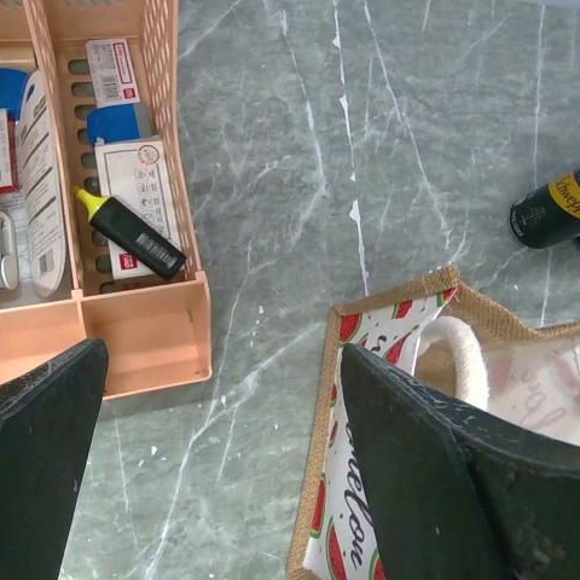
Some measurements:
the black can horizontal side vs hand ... Right.
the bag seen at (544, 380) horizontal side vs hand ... Right.
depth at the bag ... 12.3 in.
